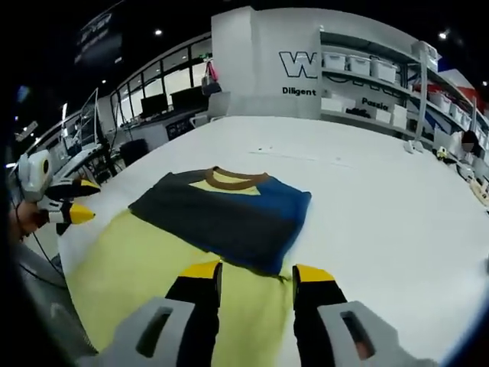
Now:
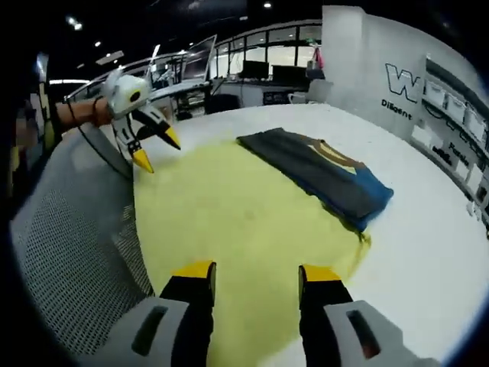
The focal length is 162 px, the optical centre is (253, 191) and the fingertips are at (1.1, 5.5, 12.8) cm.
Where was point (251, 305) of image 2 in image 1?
out of view
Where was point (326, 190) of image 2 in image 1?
[224, 239]
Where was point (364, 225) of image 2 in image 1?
[279, 264]
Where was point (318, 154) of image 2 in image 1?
[210, 192]
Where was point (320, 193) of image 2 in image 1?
[218, 248]
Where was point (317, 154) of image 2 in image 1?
[209, 193]
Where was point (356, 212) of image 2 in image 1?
[265, 253]
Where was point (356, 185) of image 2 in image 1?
[261, 212]
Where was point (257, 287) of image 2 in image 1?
out of view
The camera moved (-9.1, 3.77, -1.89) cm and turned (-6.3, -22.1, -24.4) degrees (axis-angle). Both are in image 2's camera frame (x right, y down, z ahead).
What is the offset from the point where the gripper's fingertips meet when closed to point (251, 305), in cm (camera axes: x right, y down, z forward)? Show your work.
Match in image 1: out of view, so can't triangulate
Estimated depth ≈ 12.0 cm
Right of the camera ≈ -0.2 cm
Down from the camera ≈ 10.4 cm
Offset = (right, down, depth) − fingertips = (-0.2, 10.4, 12.0) − (1.1, 5.5, 12.8) = (-1.3, 4.9, -0.8) cm
Between the fingers? no
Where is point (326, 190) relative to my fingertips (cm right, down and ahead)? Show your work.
Match in image 1: (224, 239)
Lens distortion: too large to triangulate
Estimated depth ≈ 23.4 cm
Right of the camera ≈ 11.3 cm
Down from the camera ≈ -0.1 cm
Offset = (right, down, depth) − fingertips = (11.3, -0.1, 23.4) − (1.1, 5.5, 12.8) = (10.2, -5.6, 10.6) cm
Between the fingers? no
